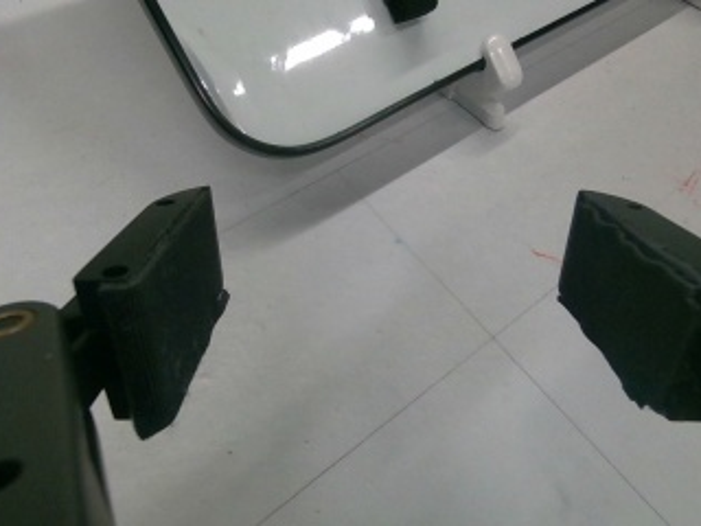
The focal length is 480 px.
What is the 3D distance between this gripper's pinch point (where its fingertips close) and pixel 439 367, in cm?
6.6

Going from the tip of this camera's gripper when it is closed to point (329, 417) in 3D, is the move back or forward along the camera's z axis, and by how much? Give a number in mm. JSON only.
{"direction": "forward", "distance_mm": 40}

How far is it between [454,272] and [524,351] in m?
0.04

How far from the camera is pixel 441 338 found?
161mm

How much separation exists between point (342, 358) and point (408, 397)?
0.98 inches

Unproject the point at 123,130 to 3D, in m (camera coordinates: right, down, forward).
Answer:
(-0.101, -0.059, 0.215)

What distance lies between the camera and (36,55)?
237mm

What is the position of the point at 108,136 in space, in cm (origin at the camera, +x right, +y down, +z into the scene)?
(-10.7, -5.6, 21.2)

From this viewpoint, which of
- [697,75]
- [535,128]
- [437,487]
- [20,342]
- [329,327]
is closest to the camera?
[20,342]

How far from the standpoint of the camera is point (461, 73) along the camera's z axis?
0.19m

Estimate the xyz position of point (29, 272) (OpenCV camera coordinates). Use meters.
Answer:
(-0.116, 0.004, 0.174)

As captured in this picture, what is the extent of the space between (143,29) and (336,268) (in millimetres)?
178

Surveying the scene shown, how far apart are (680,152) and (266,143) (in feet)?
0.60

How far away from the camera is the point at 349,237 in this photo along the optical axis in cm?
18.3

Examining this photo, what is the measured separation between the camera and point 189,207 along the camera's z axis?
0.10 meters

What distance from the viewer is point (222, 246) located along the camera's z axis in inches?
7.13

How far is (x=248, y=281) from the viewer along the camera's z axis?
17.2cm

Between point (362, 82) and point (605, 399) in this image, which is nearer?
point (605, 399)

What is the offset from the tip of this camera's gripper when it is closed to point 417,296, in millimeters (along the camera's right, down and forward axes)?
(16, 17, 62)

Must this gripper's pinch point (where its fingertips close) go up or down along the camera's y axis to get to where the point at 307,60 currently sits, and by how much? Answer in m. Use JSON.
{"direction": "up", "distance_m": 0.065}

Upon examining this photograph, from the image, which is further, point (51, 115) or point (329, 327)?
point (51, 115)

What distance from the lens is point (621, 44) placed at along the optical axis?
24.8 cm

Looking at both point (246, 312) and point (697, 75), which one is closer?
point (246, 312)

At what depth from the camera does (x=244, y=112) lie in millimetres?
156

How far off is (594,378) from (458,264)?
0.196 feet

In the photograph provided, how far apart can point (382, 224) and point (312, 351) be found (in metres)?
0.06

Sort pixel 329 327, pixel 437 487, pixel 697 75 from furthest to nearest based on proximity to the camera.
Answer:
pixel 697 75
pixel 329 327
pixel 437 487
